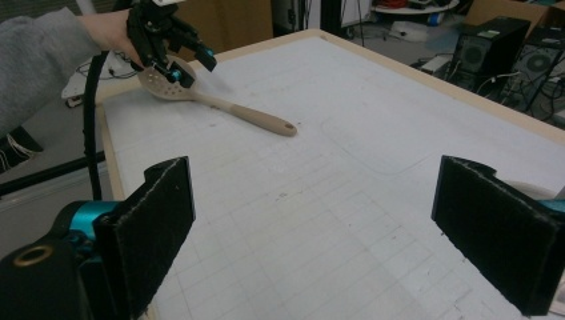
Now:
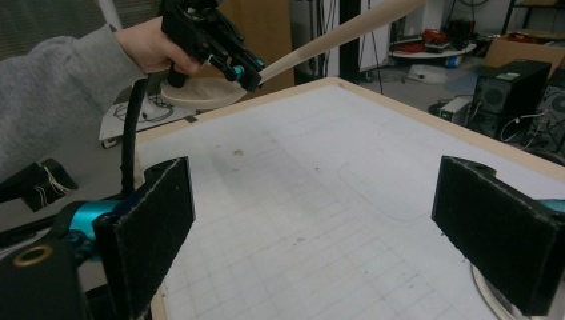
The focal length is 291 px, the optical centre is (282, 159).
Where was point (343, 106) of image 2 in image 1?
[325, 58]
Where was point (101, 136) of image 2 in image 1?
[65, 94]
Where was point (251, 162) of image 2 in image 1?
[229, 116]
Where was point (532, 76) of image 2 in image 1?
[511, 34]
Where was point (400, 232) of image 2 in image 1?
[383, 186]
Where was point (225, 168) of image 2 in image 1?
[202, 124]
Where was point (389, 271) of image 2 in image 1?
[373, 223]
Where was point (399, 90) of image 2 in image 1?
[380, 47]
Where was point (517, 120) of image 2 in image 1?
[493, 79]
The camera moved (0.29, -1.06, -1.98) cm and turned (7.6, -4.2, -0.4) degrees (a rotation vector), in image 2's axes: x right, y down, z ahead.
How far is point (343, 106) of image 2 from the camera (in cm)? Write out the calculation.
In image 1: (325, 58)
Lens distortion: small
Without the rotation = (325, 58) rotated by (-7.6, 4.2, 0.4) degrees = (346, 99)
Parallax in y = 99 - 106 = -7 px, too small to triangulate
Estimated depth ≈ 65.4 cm
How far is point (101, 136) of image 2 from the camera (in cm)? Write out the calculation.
In image 1: (65, 94)
Lens distortion: small
Without the rotation = (65, 94) rotated by (-7.6, 4.2, 0.4) degrees = (101, 134)
Parallax in y = 134 - 136 = -2 px, too small to triangulate
Estimated depth ≈ 197.5 cm
